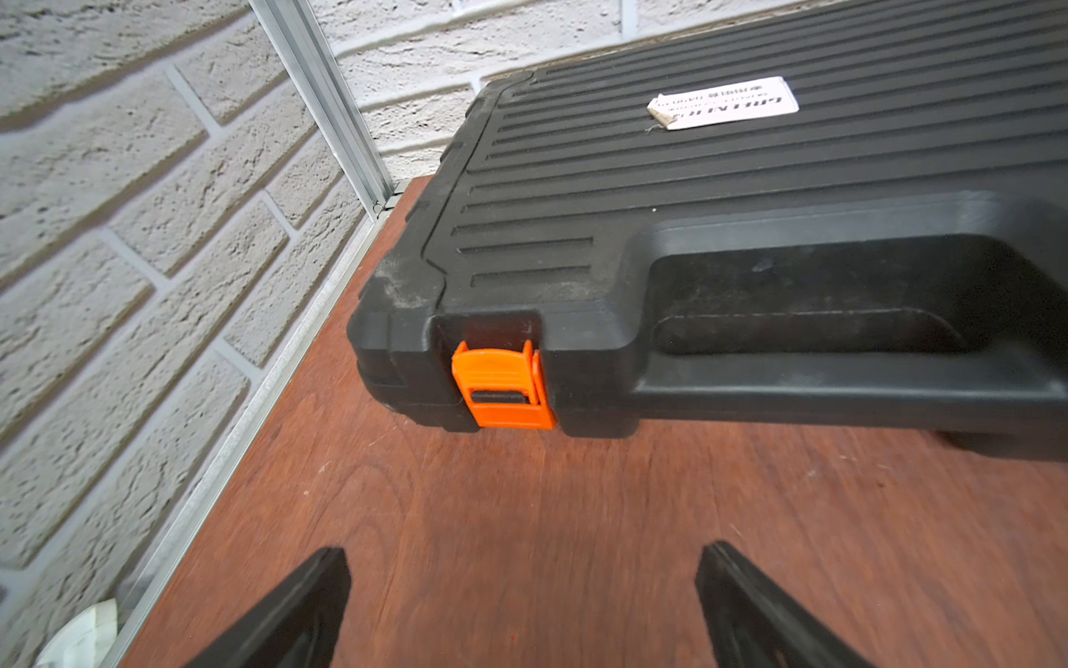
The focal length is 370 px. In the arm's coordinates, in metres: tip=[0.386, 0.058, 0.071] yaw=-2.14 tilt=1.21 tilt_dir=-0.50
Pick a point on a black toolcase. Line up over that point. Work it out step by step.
Black toolcase: pixel (814, 265)
Where the gripper would land: (562, 602)
Gap right in the image ≈ 0.106 m
Gap up in the image ≈ 0.082 m
Image right, in the arm's axes = (cos(yaw), sin(yaw)) = (cos(-2.14), sin(-2.14)) = (-0.539, -0.842)
Image up, in the arm's axes = (-sin(yaw), cos(yaw)) = (0.842, -0.539)
Move = gap right * image right + gap up * image up = 0.106 * (-0.539, -0.842) + 0.082 * (0.842, -0.539) = (0.012, -0.133) m
Goal = tip + move = (0.386, 0.058) + (0.012, -0.133) = (0.398, -0.075) m
Length of the move = sqrt(0.012^2 + (-0.133)^2) = 0.134 m
Lined up to begin with (within 0.02 m)? 0.134 >= 0.02, so no
